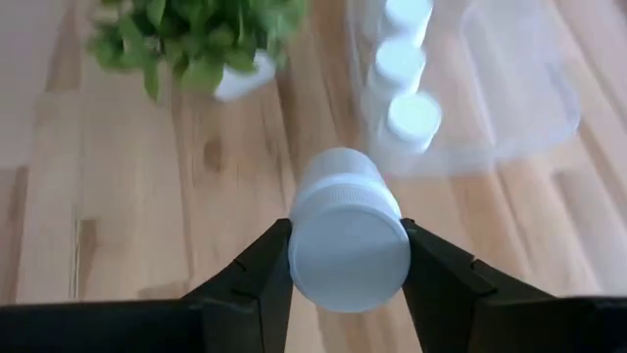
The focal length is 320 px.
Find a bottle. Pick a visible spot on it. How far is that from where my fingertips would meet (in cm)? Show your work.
Where the fingertips would meet: at (350, 230), depth ≈ 10.9 cm
Bottle: at (397, 68), depth ≈ 22.4 cm
Forward = object depth − fingertip depth = 22.4 − 10.9 = 11.5 cm
Right of the fingertips ≈ 4.5 cm
Down from the fingertips ≈ -9.6 cm
Distance = √(forward² + right² + down²) = √(11.5² + 4.5² + (-9.6)²) = 15.6 cm
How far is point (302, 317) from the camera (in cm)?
24.0
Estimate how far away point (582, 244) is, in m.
0.260
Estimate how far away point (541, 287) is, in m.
0.249
